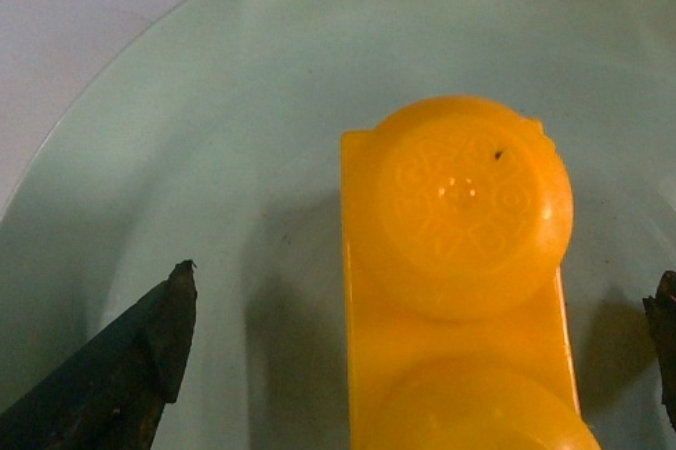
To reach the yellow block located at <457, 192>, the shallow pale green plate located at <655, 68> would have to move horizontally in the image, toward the left.
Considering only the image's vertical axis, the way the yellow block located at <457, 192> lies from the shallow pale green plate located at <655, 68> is down.
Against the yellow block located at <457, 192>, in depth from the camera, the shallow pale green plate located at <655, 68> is farther.
